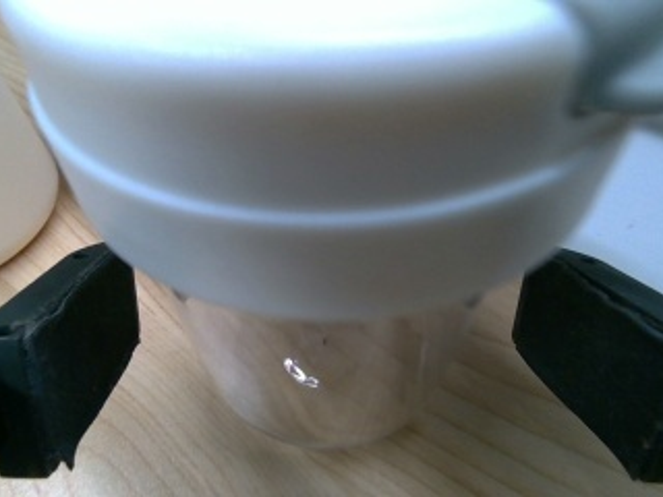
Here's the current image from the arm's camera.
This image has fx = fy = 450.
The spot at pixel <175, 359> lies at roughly 138 mm from the camera.
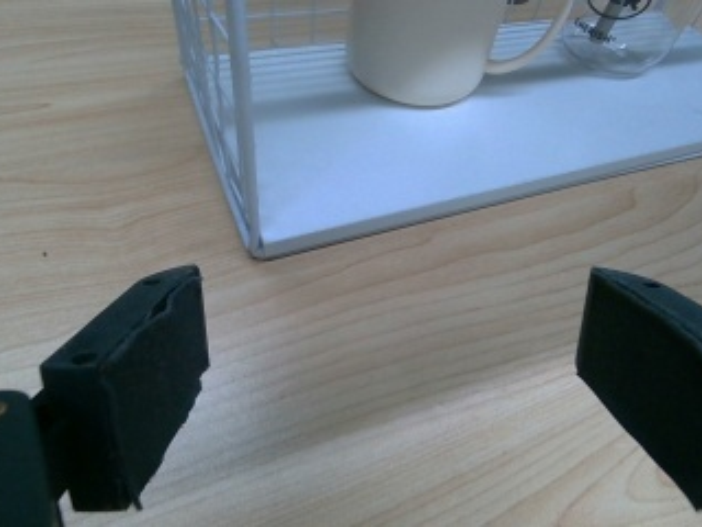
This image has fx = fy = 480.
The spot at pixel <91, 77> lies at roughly 285 mm from the camera.
